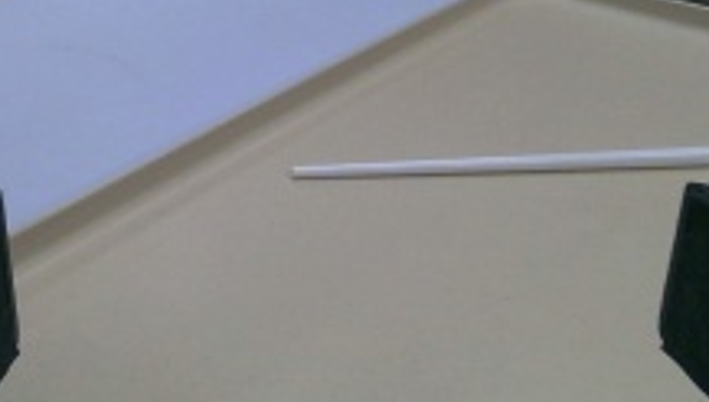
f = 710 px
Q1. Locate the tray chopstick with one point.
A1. (615, 161)

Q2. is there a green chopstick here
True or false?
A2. false

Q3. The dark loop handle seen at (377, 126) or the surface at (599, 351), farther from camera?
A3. not in view

